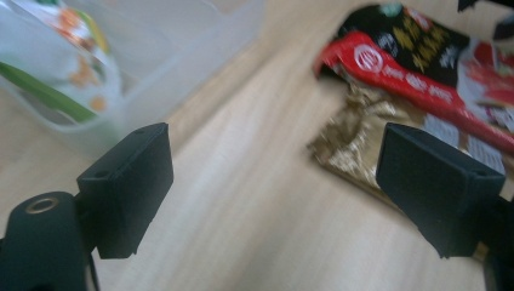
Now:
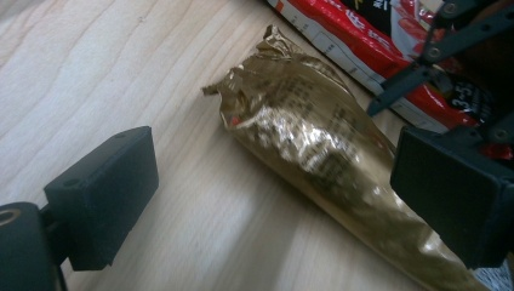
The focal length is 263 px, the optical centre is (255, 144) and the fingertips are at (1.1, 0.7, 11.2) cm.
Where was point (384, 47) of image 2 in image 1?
[445, 101]
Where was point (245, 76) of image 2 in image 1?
[333, 128]
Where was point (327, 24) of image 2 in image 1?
[392, 92]
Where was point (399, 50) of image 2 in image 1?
[463, 100]
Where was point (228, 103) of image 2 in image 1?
[322, 149]
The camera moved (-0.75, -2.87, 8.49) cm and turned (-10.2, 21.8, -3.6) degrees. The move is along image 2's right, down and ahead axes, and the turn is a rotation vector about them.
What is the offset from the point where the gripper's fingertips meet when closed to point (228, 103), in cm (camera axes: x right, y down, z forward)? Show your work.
Same point in image 1: (322, 149)
Lens distortion: small
Corrected for the turn = (322, 149) rotated by (10.2, -21.8, 3.6) degrees = (221, 103)
Disparity in x = 221 − 228 = -7 px, too small to triangulate
Estimated depth ≈ 11.9 cm
Right of the camera = (x − centre x) × depth / focal length = (228 − 255) × 11.9 / 263 = -1.2 cm
Down from the camera = (y − centre y) × depth / focal length = (103 − 144) × 11.9 / 263 = -1.9 cm
From the fingertips = (right, down, depth) − fingertips = (-1.2, -1.9, 11.9) − (1.1, 0.7, 11.2) = (-2.3, -2.6, 0.7) cm
Is that point where the fingertips would close? no
